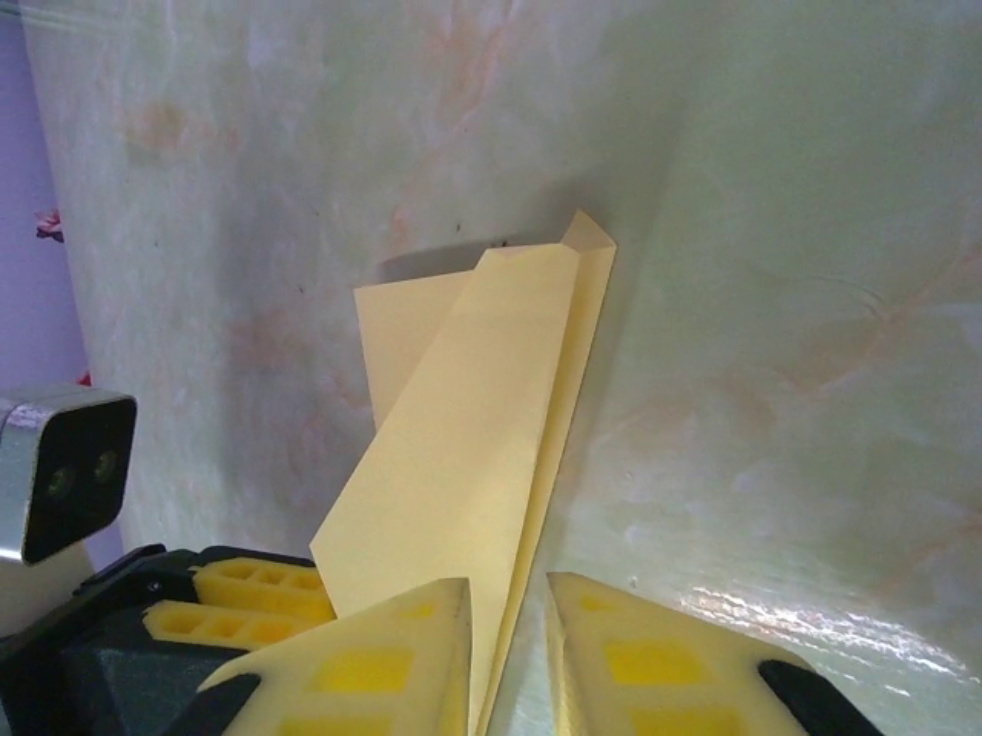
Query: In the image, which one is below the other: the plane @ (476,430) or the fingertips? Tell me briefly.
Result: The fingertips appear below the plane @ (476,430) in the image.
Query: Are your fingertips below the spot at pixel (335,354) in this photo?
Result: yes
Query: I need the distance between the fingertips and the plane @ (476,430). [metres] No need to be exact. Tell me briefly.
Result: roughly 0.06 metres
